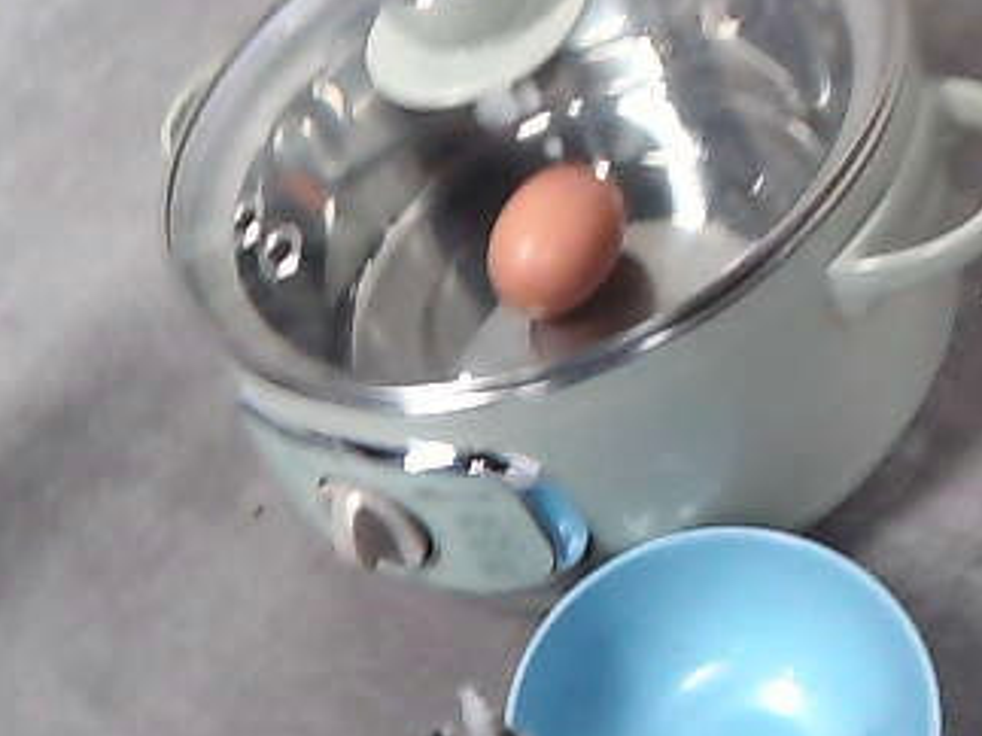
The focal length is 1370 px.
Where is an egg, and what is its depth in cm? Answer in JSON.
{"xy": [557, 229], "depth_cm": 45.4}
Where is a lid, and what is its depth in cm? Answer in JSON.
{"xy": [658, 13], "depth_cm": 45.7}
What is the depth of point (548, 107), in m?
0.49
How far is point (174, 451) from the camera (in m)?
0.59
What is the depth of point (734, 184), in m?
0.49
